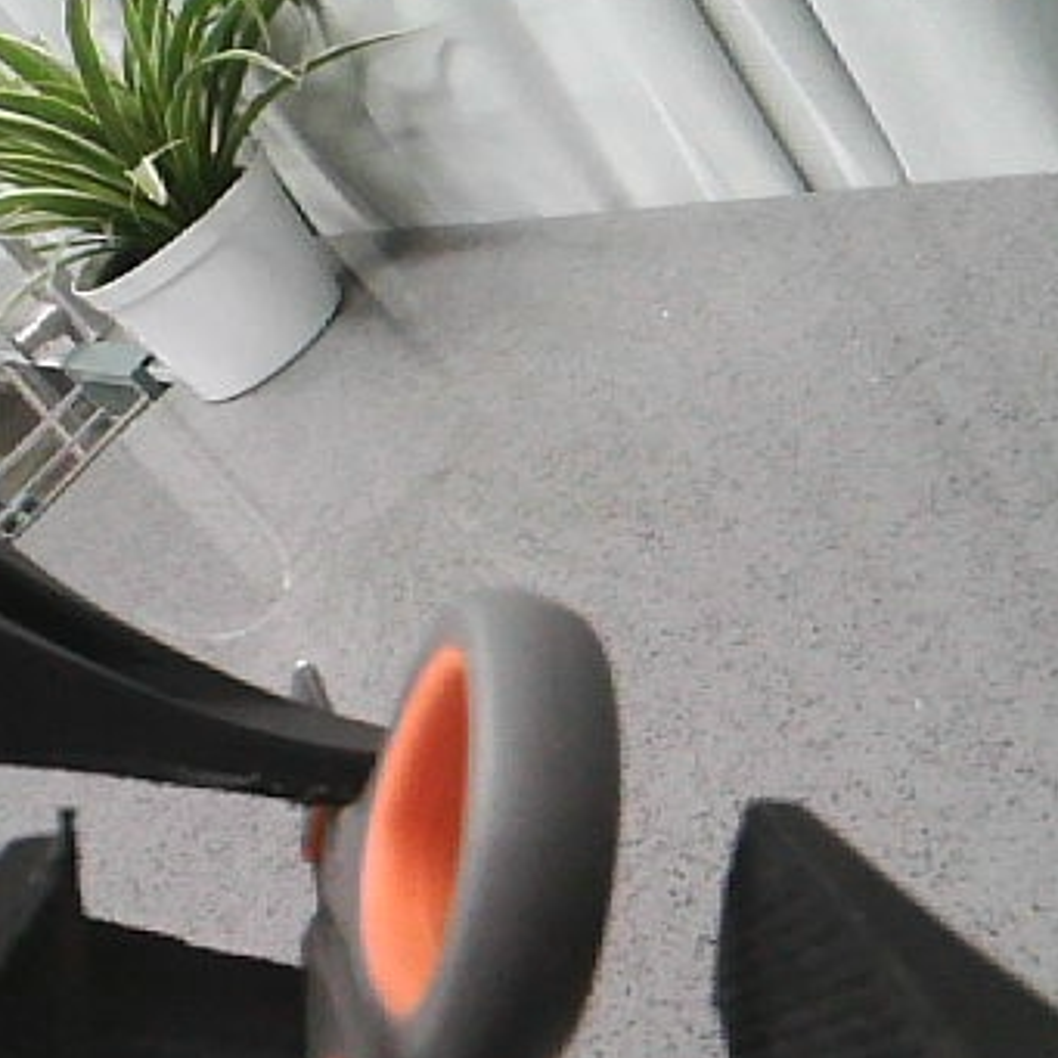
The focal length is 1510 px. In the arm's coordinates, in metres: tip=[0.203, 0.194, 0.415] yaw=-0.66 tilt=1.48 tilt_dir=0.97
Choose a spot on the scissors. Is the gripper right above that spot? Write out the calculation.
Scissors: pixel (451, 938)
Where the gripper would land: (436, 954)
Error right in the image ≈ 0.004 m
Error up in the image ≈ -0.006 m
Image right, in the arm's axes = (cos(yaw), sin(yaw)) = (cos(-0.66), sin(-0.66)) = (0.790, -0.613)
Image up, in the arm's axes = (-sin(yaw), cos(yaw)) = (0.613, 0.790)
Move = error right × image right + error up × image up = 0.004 × (0.790, -0.613) + (-0.006) × (0.613, 0.790) = (-0.001, -0.007) m
Target = tip + move = (0.203, 0.194) + (-0.001, -0.007) = (0.202, 0.187) m
Length of the move = √((-0.001)² + (-0.007)²) = 0.007 m
Lined up (within 0.02 m)? 0.007 < 0.02, so yes
